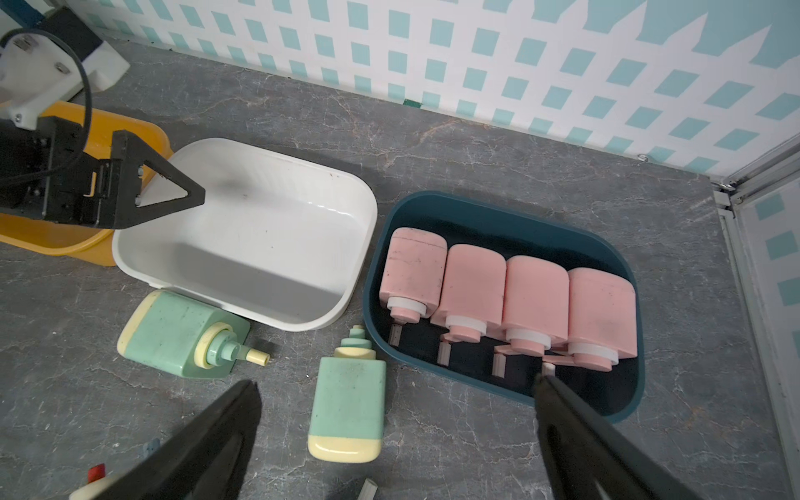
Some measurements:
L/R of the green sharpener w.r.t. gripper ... left
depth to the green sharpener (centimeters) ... 21.0
